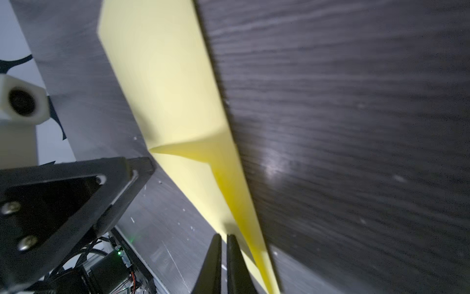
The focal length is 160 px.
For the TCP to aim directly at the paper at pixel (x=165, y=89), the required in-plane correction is 3.2 cm to the left and 7.4 cm up.
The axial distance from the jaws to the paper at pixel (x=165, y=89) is 3.3 cm.
